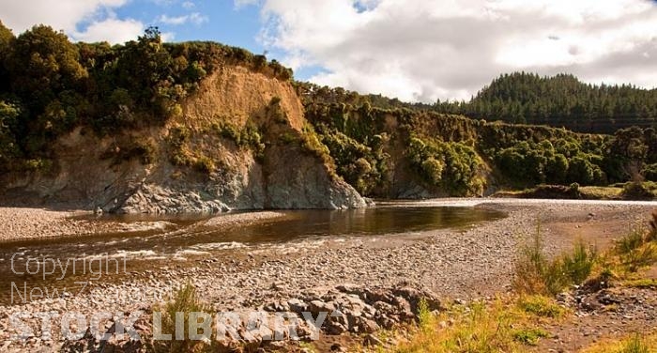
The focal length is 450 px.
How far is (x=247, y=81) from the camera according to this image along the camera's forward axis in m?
57.1

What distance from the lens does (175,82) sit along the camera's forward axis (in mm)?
50156

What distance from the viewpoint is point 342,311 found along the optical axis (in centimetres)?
1049

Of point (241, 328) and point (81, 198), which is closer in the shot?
point (241, 328)

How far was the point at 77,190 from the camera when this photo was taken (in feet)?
137

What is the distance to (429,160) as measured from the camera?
7538 cm

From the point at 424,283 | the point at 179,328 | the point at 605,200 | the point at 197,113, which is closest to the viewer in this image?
the point at 179,328

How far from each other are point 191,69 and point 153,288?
40.3m

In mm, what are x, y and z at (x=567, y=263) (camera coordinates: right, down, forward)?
(8168, 2969, 15250)

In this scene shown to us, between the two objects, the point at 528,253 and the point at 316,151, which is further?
the point at 316,151

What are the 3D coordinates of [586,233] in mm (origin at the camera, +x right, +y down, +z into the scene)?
(17313, 3816, 29969)

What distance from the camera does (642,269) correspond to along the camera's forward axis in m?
15.1

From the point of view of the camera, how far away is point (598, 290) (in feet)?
43.7

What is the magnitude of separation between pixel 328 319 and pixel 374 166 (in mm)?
60574

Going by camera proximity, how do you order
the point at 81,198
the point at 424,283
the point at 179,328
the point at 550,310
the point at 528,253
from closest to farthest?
the point at 179,328 < the point at 550,310 < the point at 528,253 < the point at 424,283 < the point at 81,198

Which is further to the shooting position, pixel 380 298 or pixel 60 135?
pixel 60 135

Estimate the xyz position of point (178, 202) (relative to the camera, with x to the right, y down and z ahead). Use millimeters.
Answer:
(-14591, 2516, 43469)

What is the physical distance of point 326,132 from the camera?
224 feet

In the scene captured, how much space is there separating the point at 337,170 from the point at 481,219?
27.0 m

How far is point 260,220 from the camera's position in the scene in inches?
1453

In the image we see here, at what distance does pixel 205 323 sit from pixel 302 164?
4593 centimetres

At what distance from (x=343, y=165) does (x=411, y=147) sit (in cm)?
1833

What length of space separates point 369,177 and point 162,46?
114 ft
